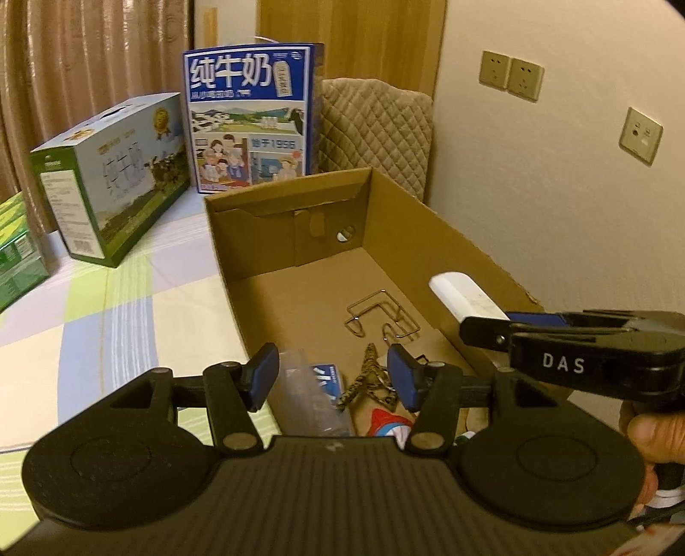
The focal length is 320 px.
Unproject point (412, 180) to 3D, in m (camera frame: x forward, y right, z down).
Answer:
(0.797, 0.205, -0.239)

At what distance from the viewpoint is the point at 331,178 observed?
366 millimetres

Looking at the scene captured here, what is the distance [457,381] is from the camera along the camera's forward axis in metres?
0.087

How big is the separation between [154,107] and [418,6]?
0.643 metres

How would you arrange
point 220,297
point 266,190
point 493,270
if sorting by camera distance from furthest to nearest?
1. point 220,297
2. point 266,190
3. point 493,270

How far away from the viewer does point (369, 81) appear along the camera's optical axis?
2.000ft

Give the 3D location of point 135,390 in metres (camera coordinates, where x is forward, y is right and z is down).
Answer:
(0.075, -0.057, 0.034)

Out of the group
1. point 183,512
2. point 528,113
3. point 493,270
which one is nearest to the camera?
point 183,512

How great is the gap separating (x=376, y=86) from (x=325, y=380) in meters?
0.624

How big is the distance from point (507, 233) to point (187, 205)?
2.427 ft

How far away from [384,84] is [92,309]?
0.709m

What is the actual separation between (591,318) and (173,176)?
632 millimetres

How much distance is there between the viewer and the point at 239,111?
1.503 ft

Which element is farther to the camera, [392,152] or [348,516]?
[392,152]

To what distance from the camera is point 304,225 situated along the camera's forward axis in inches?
15.50

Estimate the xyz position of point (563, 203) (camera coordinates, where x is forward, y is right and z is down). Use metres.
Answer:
(0.564, 0.507, -0.151)

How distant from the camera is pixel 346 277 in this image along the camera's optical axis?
1.382ft

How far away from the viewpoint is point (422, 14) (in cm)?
57.8

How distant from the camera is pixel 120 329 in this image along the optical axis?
0.326 metres

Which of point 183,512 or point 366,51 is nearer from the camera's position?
point 183,512

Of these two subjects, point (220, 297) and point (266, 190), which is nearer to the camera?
point (266, 190)

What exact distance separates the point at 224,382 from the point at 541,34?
2.652 feet

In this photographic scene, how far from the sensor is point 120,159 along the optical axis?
14.56 inches
